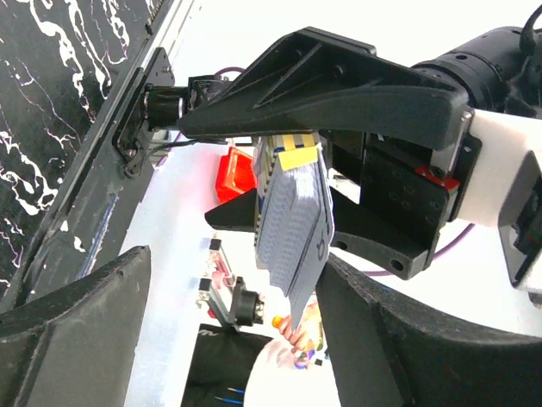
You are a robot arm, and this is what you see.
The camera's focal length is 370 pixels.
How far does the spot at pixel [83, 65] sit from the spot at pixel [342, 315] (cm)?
Estimated: 39.6 cm.

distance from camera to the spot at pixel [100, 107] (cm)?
Roughly 41.9 cm.

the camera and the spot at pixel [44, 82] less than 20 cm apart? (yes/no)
No.

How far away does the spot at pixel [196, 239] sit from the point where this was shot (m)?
Its depth is about 0.814 m.

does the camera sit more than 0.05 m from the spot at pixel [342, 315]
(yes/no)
Yes.

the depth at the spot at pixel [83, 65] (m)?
Close to 0.382 m.

